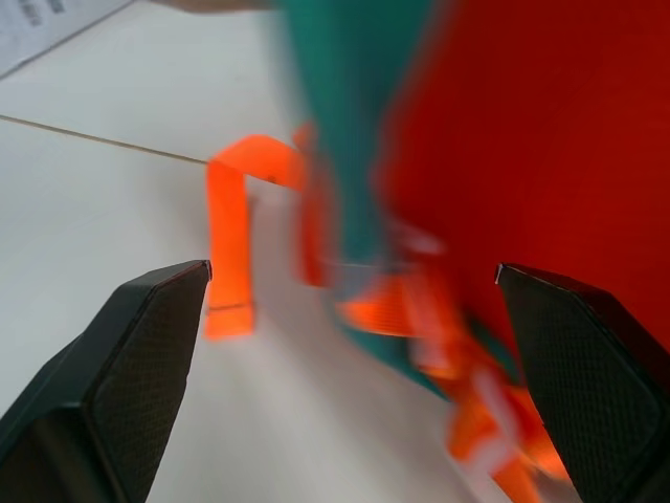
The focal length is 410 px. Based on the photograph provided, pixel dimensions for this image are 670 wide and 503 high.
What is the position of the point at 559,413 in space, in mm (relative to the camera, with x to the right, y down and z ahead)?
(43, 30, 76)

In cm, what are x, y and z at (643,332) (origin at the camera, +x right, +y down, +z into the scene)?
(5.0, 1.3, 6.5)

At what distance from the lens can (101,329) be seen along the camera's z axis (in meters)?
0.06

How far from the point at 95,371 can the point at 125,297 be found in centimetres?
1.7

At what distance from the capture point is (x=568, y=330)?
7.2 cm

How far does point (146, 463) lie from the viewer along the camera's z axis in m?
0.07

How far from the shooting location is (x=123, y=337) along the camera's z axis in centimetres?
6.2

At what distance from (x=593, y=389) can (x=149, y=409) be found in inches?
2.87

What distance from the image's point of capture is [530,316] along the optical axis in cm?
8.7

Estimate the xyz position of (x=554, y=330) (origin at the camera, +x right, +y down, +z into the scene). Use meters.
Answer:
(0.042, 0.015, 0.077)

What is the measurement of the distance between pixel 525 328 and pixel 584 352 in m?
0.02

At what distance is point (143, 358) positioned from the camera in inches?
2.62

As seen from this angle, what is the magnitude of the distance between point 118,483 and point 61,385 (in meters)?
0.02

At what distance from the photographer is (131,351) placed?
0.206 ft

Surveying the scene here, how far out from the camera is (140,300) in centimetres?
6.9

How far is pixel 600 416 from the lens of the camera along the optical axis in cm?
6.4
